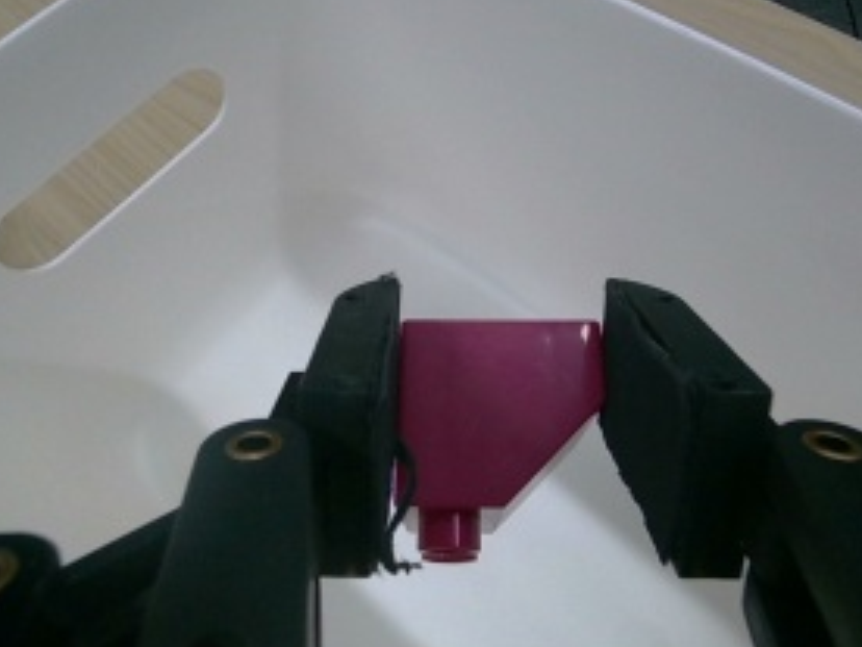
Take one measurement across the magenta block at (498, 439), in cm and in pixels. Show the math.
Real size ≈ 3.1 cm
Edge pixels: (498, 320), (498, 526)
Size in pixels = 526 - 320 = 206 px
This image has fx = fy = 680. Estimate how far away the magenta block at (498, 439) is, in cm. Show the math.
Depth = focal length · real size / size in pixels = 680 · 3.1 / 206 = 10.2 cm
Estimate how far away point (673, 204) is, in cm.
18.7
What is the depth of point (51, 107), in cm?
17.6
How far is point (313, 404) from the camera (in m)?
0.074
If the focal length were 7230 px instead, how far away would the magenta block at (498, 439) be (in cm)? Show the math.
Depth = focal length · real size / size in pixels = 7230 · 3.1 / 206 = 108.8 cm
